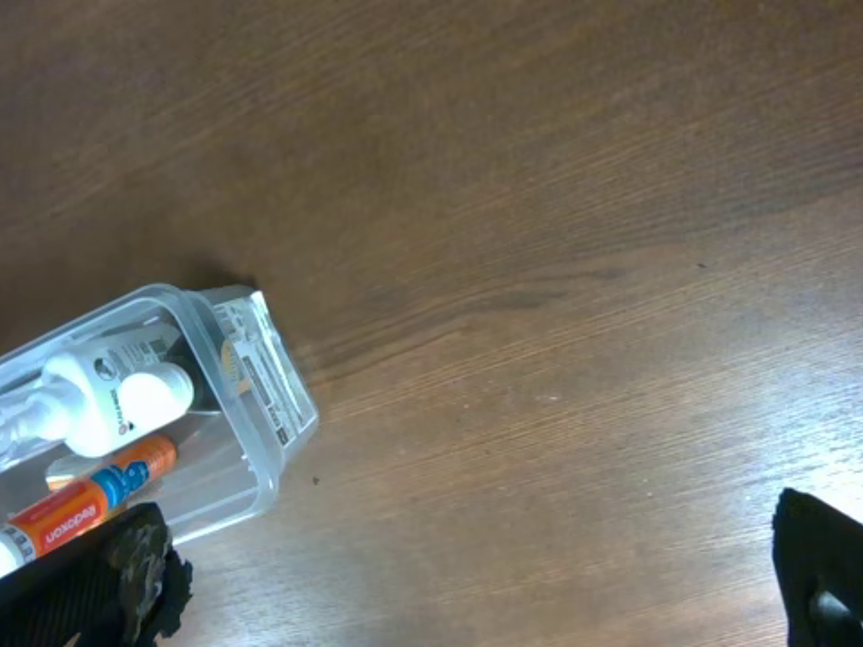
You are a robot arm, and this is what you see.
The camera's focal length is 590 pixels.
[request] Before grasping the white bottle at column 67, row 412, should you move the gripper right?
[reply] Nope.
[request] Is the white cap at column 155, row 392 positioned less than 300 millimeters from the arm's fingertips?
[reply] Yep.
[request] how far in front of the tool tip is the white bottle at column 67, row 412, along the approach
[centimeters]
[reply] 18.0 centimeters.
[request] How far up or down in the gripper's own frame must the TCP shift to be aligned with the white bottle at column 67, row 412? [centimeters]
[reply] 9.6 centimeters down.
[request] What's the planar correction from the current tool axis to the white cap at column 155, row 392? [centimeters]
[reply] 14.4 centimeters left / 7.9 centimeters down.
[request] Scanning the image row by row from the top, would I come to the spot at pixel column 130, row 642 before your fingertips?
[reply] Nope.
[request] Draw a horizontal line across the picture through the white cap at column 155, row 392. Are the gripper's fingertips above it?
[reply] Nope.
